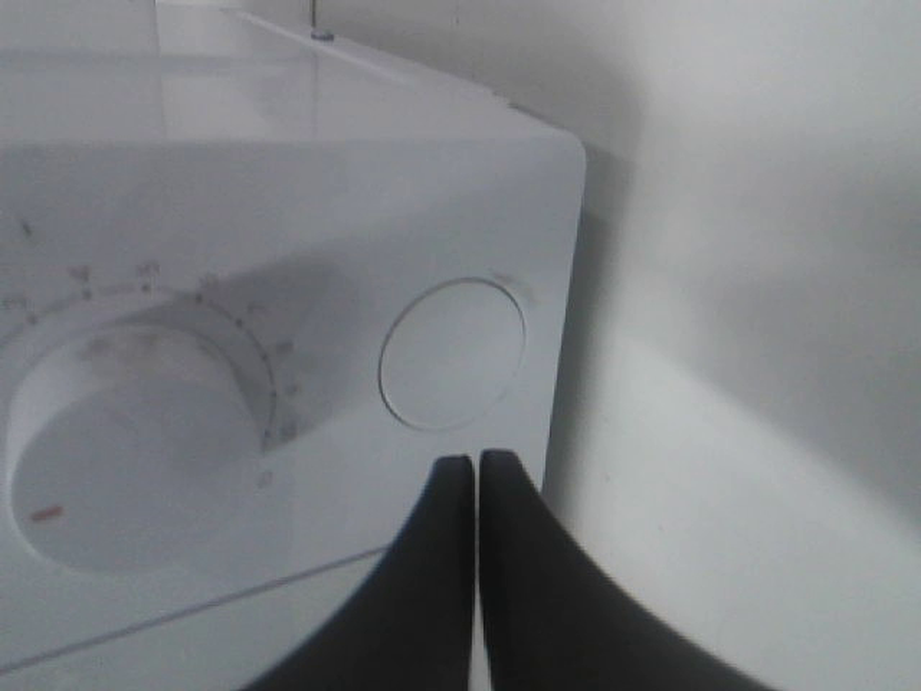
The round button measures 3.6 cm across.
Of the dial and the round button, the one nearer the lens is the dial.
